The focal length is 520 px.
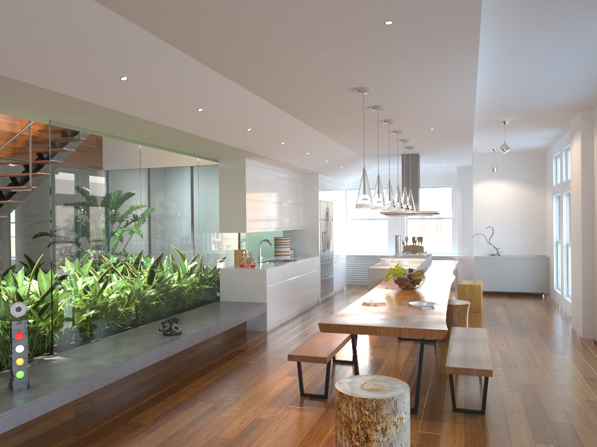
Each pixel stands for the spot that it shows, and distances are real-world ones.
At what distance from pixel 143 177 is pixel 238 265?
2.35 meters

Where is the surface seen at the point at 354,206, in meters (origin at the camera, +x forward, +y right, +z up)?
(11.67, 1.26, 0.37)

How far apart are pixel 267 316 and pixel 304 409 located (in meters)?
2.86

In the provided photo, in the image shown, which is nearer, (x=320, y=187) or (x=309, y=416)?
(x=309, y=416)

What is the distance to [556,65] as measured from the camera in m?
4.29

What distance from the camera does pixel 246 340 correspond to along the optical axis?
621 cm

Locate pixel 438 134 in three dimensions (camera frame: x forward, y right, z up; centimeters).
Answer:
(663, 179, 114)

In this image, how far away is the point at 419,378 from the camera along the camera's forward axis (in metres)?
3.80

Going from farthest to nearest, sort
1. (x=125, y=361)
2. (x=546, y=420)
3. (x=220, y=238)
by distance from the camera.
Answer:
(x=220, y=238) → (x=125, y=361) → (x=546, y=420)

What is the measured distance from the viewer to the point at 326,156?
7.86 m

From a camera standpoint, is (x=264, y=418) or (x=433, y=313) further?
(x=433, y=313)

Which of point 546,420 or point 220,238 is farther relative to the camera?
point 220,238

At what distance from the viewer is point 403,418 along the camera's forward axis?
121 inches

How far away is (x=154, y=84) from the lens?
142 inches

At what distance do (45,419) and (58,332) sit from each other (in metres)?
0.82

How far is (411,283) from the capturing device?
5.28 m

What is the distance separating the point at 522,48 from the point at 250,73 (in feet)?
6.65

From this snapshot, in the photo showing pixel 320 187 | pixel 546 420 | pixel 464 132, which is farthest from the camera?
pixel 320 187

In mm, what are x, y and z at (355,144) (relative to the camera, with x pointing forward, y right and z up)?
(7376, 819, 1135)

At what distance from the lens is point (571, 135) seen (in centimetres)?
673

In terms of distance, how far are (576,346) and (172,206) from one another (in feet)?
15.8

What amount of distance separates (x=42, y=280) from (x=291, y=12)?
331 centimetres

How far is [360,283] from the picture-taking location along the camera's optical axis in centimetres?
1151
